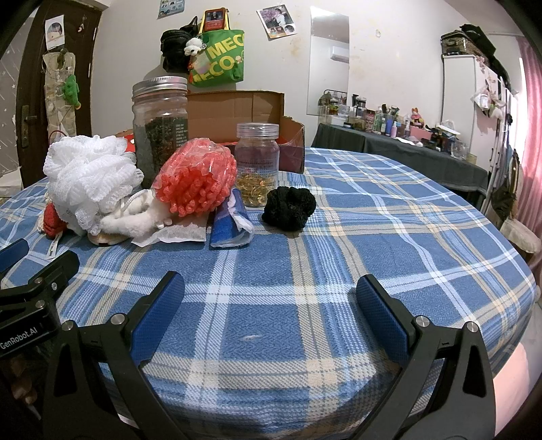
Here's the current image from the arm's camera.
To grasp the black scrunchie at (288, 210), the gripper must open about 3.6 centimeters.
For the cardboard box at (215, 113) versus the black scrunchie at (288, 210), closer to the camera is the black scrunchie.
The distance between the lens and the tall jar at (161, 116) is 15.2 centimeters.
